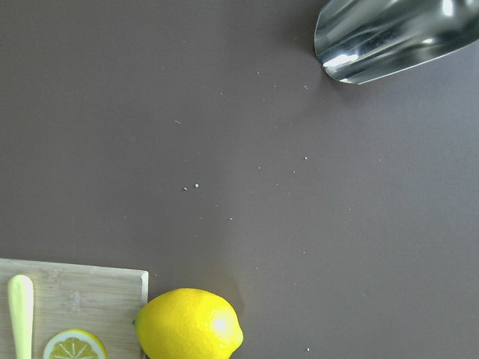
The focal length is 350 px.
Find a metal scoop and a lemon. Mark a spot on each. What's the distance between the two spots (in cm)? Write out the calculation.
Metal scoop: at (368, 40), depth ≈ 28.9 cm
Lemon: at (188, 323), depth ≈ 27.6 cm
Difference across the image ≈ 27.4 cm
Depth difference = 28.9 - 27.6 = 1.3 cm
Distance = sqrt(difference across the image^2 + depth difference^2) = sqrt(27.4^2 + 1.3^2) = 27.4 cm
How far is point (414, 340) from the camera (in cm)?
32.5
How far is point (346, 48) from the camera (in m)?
0.294
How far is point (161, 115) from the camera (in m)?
0.316
